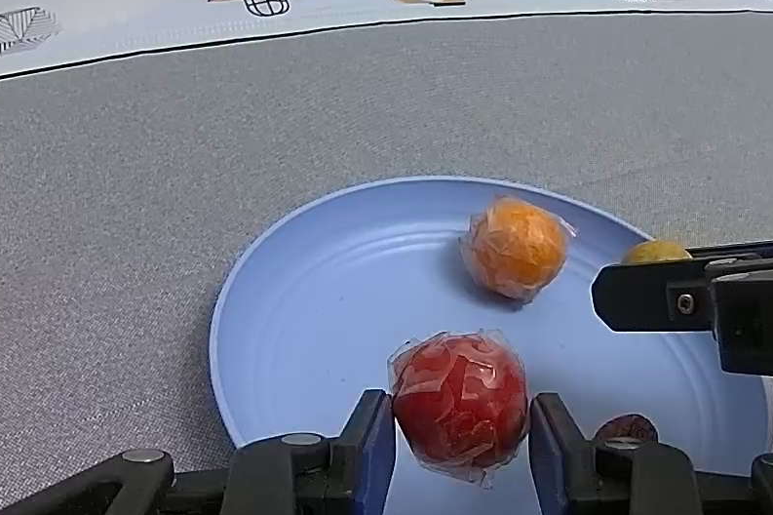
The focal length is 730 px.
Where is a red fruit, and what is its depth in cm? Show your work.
Location: (457, 389)
Opposite edges: (458, 335), (462, 479)
Size in the image = sqrt((462 - 458)^2 + (479 - 335)^2) = 144 px
Actual size ≈ 3.1 cm
Distance from the camera = focal length * actual size / size in the image = 730 * 3.1 / 144 = 15.7 cm
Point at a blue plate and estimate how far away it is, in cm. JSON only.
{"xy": [360, 274], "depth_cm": 29.5}
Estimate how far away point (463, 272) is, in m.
0.310
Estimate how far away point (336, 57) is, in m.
0.461
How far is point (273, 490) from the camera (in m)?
0.089
